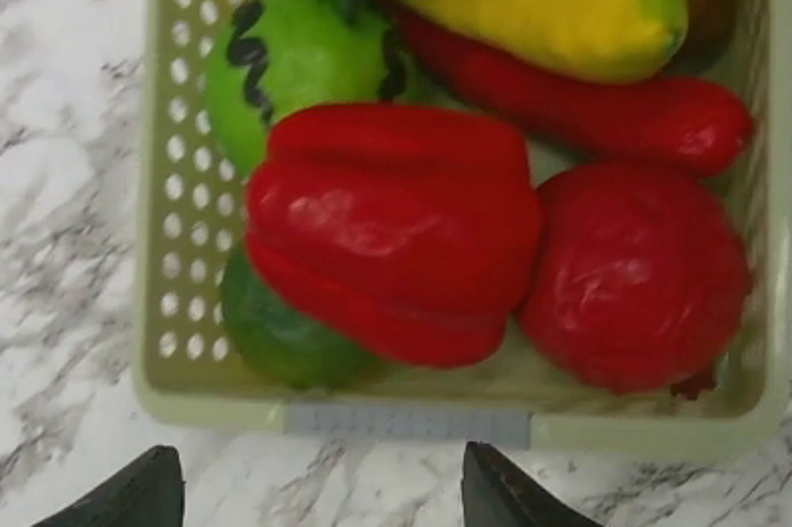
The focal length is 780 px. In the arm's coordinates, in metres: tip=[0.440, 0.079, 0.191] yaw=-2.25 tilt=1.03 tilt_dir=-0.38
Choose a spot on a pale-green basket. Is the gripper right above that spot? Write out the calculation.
Pale-green basket: pixel (406, 422)
Spot straight below the gripper: (534, 442)
Gap right in the image: about -0.018 m
Gap up in the image: about 0.008 m
Image right, in the arm's axes = (cos(yaw), sin(yaw)) = (cos(-2.25), sin(-2.25)) = (-0.628, -0.778)
Image up, in the arm's axes = (-sin(yaw), cos(yaw)) = (0.778, -0.628)
Move = gap right * image right + gap up * image up = -0.018 * (-0.628, -0.778) + 0.008 * (0.778, -0.628) = (0.018, 0.009) m
Target = tip + move = (0.440, 0.079) + (0.018, 0.009) = (0.458, 0.088) m
Length of the move = sqrt(0.018^2 + 0.009^2) = 0.02012 m
Lined up (within 0.02 m)? 0.02012 >= 0.02, so no
